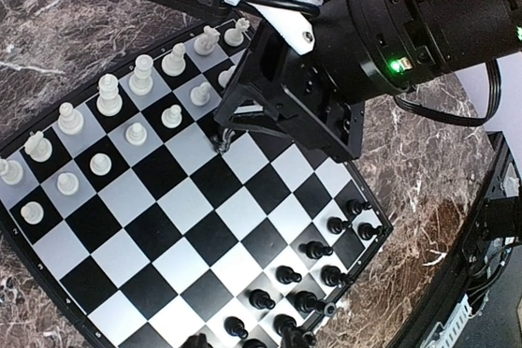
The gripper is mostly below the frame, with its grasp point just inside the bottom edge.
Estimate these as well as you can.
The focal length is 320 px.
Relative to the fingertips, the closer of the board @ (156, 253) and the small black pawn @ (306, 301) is the board.
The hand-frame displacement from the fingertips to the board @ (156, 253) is 2.4 inches left, 2.2 inches down and 4.8 inches forward.
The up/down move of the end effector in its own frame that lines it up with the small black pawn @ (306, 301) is 4.6 inches down.
